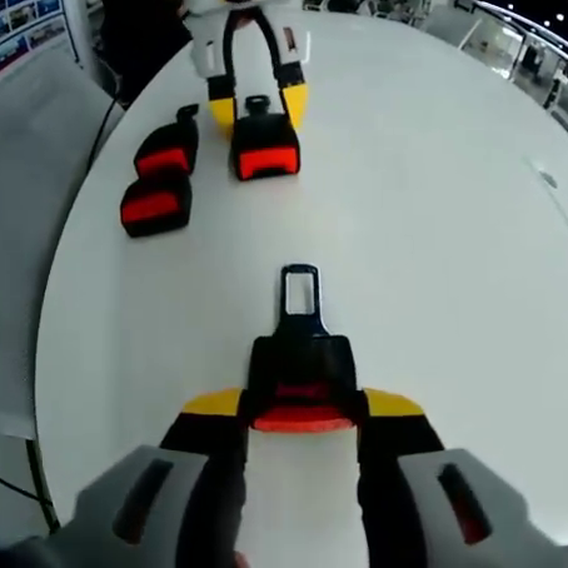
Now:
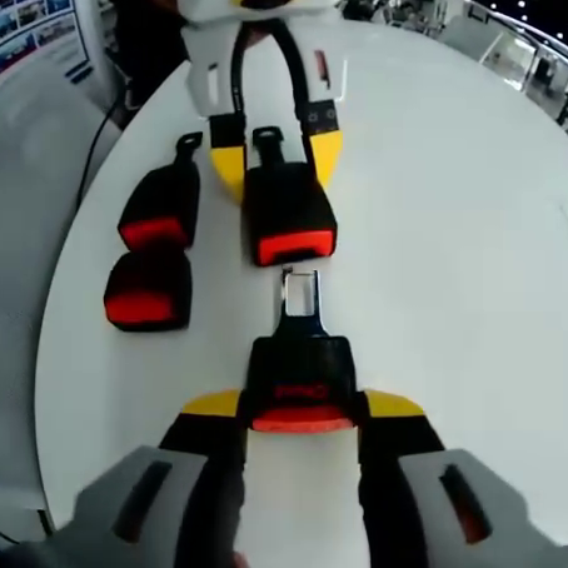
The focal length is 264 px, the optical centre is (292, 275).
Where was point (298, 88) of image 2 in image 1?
[274, 55]
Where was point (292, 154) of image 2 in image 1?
[273, 108]
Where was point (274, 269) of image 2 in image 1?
[258, 184]
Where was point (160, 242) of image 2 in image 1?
[168, 168]
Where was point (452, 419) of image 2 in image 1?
[421, 295]
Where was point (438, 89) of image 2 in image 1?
[408, 67]
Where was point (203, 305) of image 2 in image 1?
[201, 212]
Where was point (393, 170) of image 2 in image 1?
[357, 122]
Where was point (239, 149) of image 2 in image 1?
[230, 100]
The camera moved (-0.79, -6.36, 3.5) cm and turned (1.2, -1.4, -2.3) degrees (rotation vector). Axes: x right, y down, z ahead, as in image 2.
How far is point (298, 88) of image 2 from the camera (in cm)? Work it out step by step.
Match in image 1: (274, 55)
Lens distortion: too large to triangulate
Depth by eye ≈ 13.2 cm
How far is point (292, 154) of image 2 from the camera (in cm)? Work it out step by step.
Match in image 1: (273, 108)
Lens distortion: too large to triangulate
Depth by eye ≈ 21.7 cm
